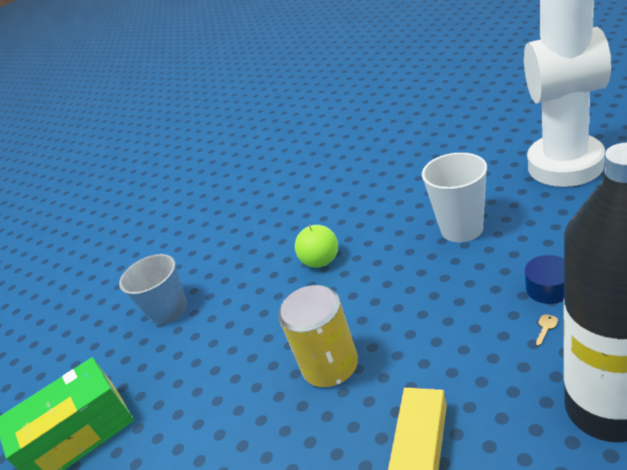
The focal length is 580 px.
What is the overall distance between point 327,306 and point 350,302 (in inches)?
6.26

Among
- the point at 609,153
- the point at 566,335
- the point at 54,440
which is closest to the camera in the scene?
the point at 609,153

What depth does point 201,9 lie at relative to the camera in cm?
235.5

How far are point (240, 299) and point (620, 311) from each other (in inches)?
22.17

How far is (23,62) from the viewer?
2387 mm

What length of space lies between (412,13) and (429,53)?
1.079ft

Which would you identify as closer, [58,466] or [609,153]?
[609,153]

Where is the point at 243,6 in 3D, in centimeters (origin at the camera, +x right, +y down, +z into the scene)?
(-26.3, -87.1, 223.9)

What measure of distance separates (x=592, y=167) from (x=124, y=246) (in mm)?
816

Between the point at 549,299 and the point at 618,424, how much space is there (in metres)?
0.200

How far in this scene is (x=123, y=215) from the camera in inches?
46.90

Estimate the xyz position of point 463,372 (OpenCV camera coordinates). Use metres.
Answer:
(0.177, 0.163, 0.682)

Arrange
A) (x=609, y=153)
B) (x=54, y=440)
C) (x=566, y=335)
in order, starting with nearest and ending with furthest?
(x=609, y=153)
(x=566, y=335)
(x=54, y=440)

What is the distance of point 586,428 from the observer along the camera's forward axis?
57.9cm

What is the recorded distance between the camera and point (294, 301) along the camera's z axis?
692 millimetres

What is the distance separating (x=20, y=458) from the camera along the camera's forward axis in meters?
0.688

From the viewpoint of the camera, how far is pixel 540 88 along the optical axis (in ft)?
2.670

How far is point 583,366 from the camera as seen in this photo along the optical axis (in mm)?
528

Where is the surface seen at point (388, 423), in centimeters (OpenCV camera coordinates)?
(8.5, 21.3, 65.6)

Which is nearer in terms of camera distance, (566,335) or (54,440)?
(566,335)

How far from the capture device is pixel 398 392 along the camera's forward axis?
686 millimetres

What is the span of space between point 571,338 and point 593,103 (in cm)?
70.2
